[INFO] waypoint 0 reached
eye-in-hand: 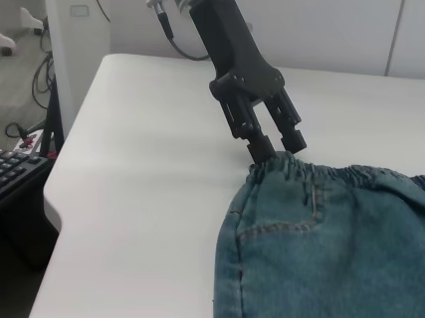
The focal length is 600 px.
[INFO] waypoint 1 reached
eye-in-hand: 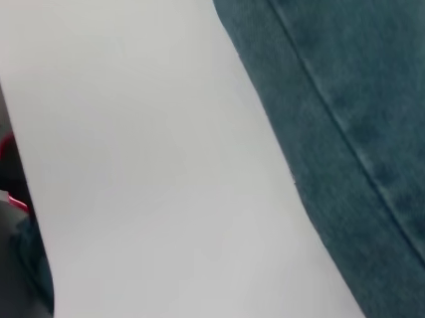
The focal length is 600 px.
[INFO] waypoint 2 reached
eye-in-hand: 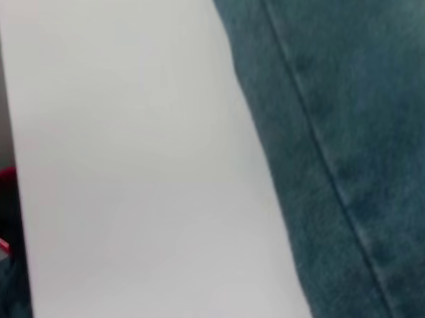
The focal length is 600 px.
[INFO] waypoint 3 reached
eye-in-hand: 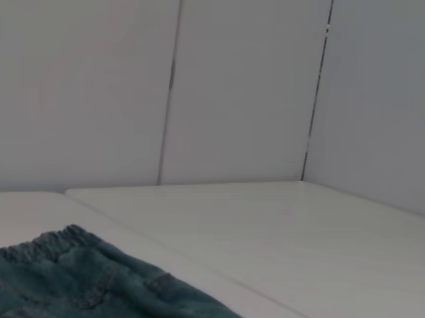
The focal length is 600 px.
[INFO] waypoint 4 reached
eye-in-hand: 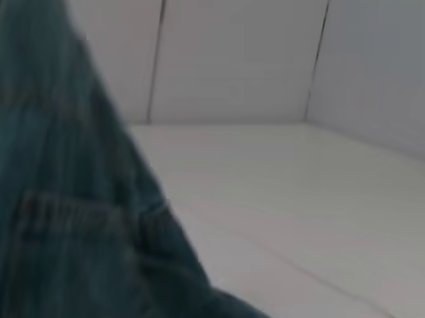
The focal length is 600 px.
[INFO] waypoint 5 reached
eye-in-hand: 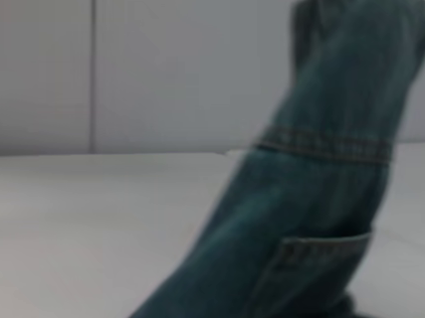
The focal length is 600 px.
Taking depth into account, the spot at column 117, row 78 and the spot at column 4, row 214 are 27 cm apart.
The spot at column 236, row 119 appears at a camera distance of 87 cm.
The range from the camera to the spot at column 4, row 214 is 57 cm.
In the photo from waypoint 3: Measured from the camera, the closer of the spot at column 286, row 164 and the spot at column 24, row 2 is the spot at column 24, row 2.
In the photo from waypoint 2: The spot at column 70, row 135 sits 27 cm from the camera.
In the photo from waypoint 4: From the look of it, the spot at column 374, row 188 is 78 cm from the camera.
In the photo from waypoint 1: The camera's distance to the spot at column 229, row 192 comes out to 24 cm.
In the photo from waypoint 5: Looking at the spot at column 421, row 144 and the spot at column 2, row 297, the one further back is the spot at column 421, row 144.
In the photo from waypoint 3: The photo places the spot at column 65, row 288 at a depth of 48 cm.
